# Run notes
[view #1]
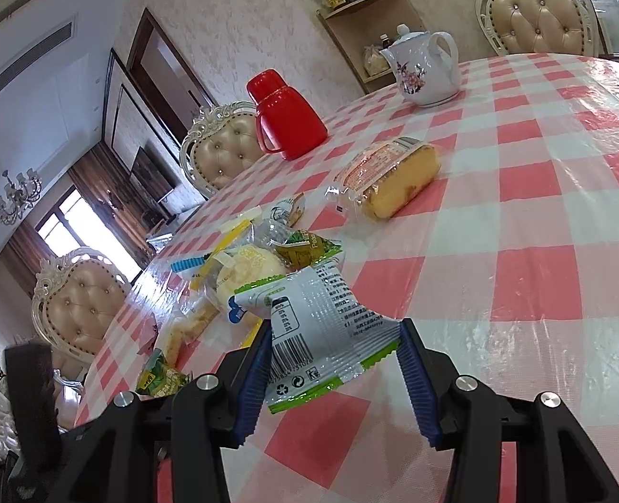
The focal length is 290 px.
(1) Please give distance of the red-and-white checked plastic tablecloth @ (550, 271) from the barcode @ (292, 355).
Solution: 152 mm
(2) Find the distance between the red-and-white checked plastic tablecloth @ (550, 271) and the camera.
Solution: 129 mm
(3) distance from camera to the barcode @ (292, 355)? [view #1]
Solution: 108 mm
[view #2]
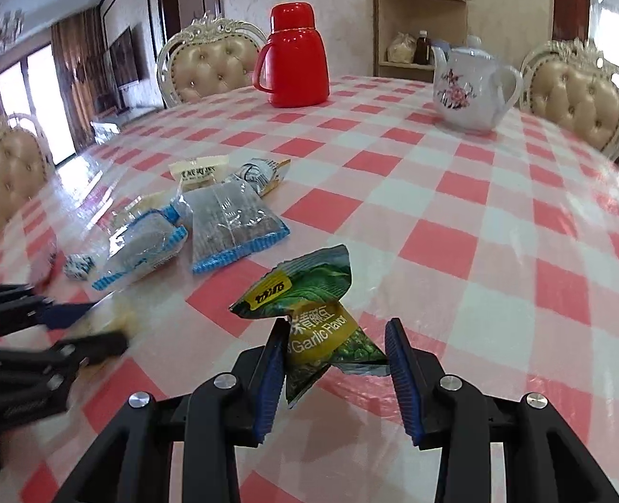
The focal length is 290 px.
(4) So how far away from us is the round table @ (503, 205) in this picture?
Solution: 249 mm
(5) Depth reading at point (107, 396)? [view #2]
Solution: 137 mm
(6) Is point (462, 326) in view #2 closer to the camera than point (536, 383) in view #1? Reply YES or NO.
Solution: NO
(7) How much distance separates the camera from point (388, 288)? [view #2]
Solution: 187 mm
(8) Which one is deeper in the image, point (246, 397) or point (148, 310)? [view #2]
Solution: Point (148, 310)
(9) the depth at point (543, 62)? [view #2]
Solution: 703 mm
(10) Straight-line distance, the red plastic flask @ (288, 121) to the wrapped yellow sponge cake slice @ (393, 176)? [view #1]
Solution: 479 mm
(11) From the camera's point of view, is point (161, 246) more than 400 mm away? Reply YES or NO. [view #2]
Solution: NO
